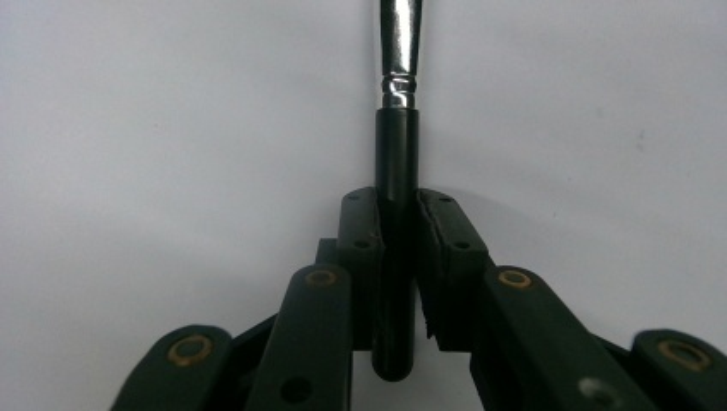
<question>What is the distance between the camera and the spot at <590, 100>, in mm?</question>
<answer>I'd say 111 millimeters.</answer>
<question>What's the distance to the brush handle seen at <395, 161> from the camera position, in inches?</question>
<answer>Its depth is about 4 inches.</answer>
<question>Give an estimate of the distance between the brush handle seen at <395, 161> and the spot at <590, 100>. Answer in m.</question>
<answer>About 0.07 meters apart.</answer>
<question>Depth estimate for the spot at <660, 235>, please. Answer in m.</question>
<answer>Its depth is about 0.11 meters.</answer>
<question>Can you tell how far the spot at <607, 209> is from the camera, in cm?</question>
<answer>Estimated at 11 centimeters.</answer>
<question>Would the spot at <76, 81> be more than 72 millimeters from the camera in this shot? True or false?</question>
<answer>true</answer>
